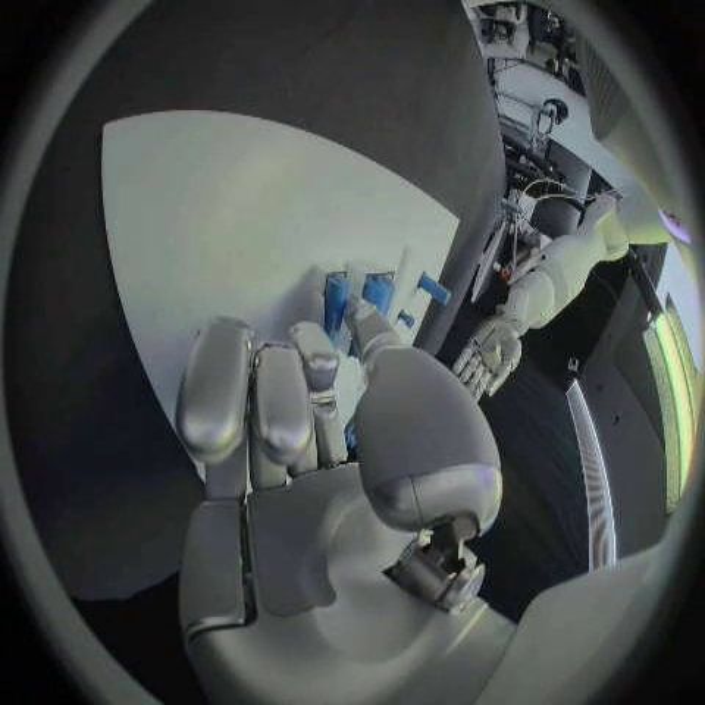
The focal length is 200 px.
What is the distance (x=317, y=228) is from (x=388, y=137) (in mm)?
82

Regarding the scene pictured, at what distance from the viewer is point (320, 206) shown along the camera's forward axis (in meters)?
0.109

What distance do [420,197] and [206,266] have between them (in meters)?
0.198

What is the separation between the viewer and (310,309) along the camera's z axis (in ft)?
0.478

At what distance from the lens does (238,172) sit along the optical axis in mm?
69

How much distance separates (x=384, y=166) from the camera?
0.125 metres

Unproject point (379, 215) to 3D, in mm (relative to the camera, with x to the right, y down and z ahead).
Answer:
(27, -90, 147)

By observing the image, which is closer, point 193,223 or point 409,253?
point 193,223

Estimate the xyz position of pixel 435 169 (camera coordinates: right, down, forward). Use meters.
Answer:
(0.096, -0.159, 0.167)

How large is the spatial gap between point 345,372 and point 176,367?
17.2 cm

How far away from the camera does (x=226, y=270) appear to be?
8.9 centimetres

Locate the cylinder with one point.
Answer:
(340, 301)

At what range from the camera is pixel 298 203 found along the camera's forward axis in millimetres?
99

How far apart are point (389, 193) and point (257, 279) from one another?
0.392 feet

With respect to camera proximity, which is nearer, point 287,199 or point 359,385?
point 287,199

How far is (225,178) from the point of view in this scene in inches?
2.61

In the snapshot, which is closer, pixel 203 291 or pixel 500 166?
pixel 203 291

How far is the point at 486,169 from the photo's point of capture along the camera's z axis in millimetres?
267
